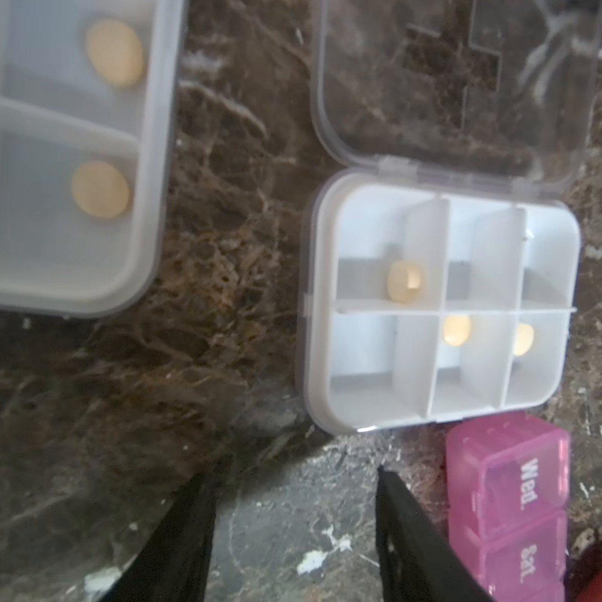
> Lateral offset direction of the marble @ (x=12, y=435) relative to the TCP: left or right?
left
